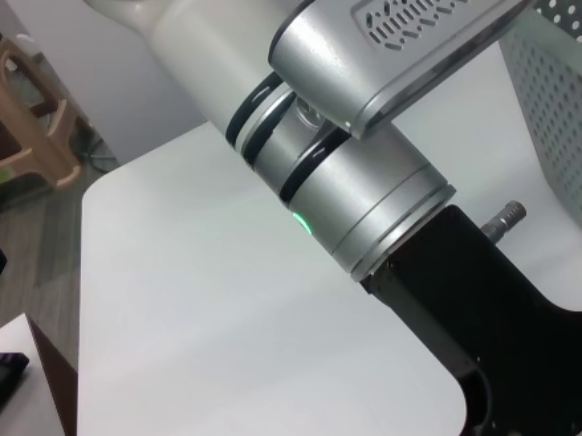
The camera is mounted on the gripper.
How far does the spot at (382,404) lie from the point of view of this shot? I need it in inches.
Answer:
16.8 inches
How far does the spot at (336,223) lie from the point of view of this shot? I need it in inches.
Answer:
12.0 inches
How far does the spot at (340,411) lie from the point of view of this shot? I need it in inches.
Answer:
17.2 inches
How far does the spot at (7,379) lie from the point of view of this shot? I need it in inches.
Answer:
37.0 inches
